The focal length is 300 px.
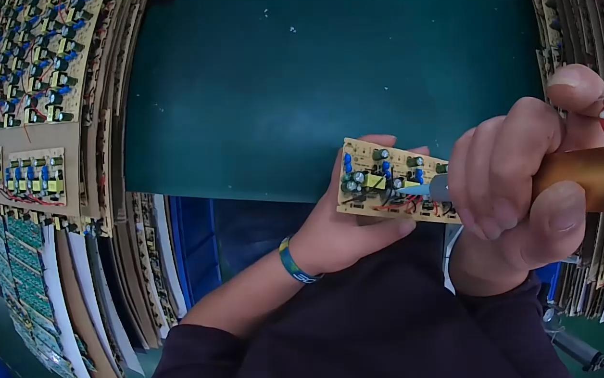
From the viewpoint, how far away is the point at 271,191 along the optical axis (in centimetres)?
32.5

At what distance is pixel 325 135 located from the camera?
0.309m

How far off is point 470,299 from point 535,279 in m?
0.106

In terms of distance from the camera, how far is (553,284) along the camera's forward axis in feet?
2.640

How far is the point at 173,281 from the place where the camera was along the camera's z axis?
2.538 feet

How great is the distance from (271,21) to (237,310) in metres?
0.326

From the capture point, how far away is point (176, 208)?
2.482 feet

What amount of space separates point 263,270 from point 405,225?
0.499 feet

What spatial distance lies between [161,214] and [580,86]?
84.6 centimetres

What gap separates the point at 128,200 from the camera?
63.6 centimetres

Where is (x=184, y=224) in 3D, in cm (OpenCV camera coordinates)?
(-34.7, 10.4, 81.1)

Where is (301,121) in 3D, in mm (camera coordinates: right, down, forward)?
(-1, -71, 310)

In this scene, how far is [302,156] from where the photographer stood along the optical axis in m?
0.315

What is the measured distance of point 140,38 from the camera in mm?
308

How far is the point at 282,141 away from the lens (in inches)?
12.28

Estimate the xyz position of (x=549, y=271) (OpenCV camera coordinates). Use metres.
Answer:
(0.922, 0.337, 0.804)
